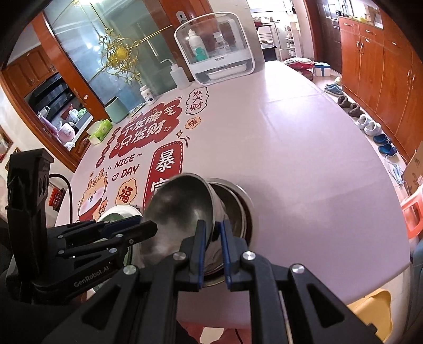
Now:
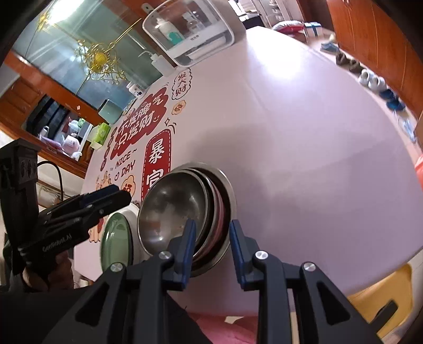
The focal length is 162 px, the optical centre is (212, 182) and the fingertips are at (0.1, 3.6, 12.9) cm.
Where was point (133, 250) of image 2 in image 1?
[132, 257]
